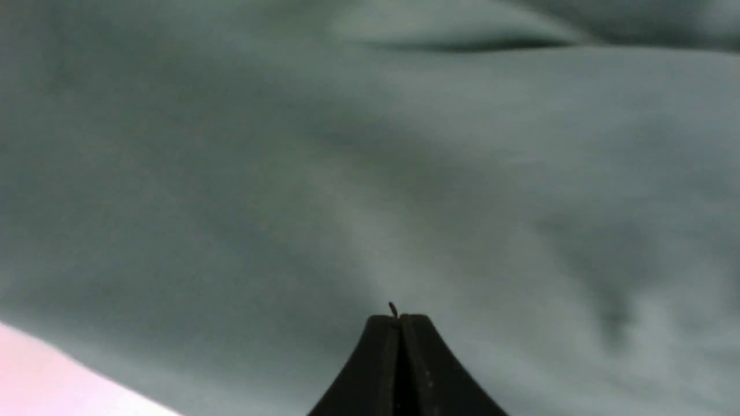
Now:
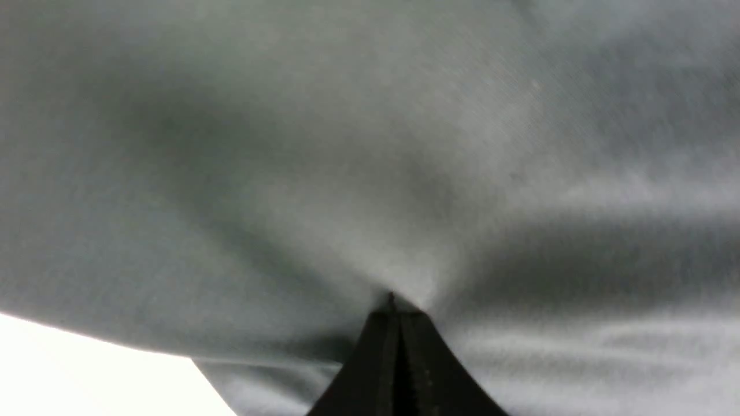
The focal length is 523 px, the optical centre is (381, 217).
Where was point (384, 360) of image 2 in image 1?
on the gripper
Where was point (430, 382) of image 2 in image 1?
on the gripper
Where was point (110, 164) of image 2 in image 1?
out of view
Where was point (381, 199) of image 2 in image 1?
out of view
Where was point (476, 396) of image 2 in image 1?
on the gripper
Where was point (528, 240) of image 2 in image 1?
out of view
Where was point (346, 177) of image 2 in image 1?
out of view
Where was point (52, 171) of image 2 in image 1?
out of view
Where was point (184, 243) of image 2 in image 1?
out of view
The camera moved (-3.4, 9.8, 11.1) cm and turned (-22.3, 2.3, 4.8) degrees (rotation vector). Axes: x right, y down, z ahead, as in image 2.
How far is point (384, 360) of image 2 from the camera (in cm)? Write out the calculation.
Same point in image 1: it moves with the camera, so can't triangulate
Estimated depth ≈ 9.3 cm
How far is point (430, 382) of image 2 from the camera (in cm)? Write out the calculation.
Same point in image 1: it moves with the camera, so can't triangulate
Estimated depth ≈ 8.6 cm
